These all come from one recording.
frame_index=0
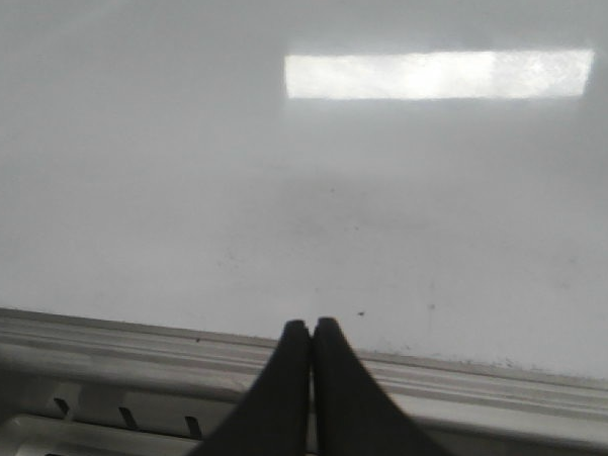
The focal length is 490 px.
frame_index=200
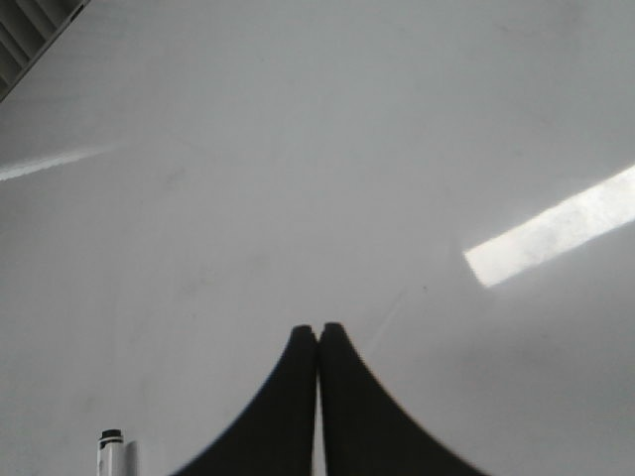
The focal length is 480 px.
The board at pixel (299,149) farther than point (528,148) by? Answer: About 0.108 m further away.
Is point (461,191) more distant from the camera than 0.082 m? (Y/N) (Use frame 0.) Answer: Y
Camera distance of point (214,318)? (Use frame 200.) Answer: 0.362 m from the camera.
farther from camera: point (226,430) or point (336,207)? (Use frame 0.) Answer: Point (336,207) is farther.
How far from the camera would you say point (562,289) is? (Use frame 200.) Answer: Depth: 0.233 m.
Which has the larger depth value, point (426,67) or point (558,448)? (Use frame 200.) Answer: Point (426,67) is the farther one.
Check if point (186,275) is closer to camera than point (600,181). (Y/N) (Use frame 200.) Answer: N
